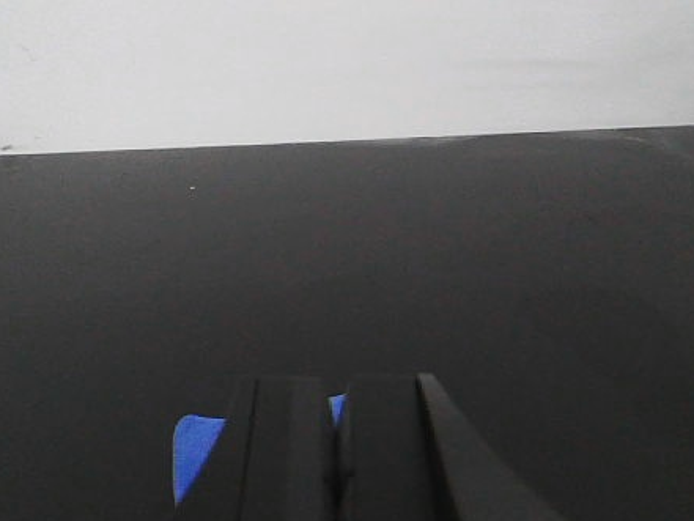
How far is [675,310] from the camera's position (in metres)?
0.477

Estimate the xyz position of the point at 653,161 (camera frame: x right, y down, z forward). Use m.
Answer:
(0.285, -0.093, 0.730)

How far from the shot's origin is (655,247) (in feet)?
1.841

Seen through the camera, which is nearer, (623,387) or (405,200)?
(623,387)

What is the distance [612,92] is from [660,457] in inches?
21.89

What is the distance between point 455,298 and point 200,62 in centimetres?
43.5

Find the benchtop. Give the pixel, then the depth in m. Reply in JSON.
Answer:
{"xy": [542, 282], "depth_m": 0.515}

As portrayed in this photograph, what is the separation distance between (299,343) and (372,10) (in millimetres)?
444

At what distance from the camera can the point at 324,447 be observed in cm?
9.7

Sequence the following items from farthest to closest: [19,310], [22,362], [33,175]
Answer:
[33,175], [19,310], [22,362]

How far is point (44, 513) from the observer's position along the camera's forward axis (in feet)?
1.123

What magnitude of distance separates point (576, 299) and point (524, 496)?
429mm

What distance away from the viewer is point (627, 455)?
361 millimetres

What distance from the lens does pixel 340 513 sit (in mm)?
88

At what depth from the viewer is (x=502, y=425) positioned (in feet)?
1.254

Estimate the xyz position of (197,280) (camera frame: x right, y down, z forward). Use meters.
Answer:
(-0.102, 0.014, 0.531)

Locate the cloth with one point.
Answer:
(197, 454)

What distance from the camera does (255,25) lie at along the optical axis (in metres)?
0.780

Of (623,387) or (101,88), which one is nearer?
(623,387)
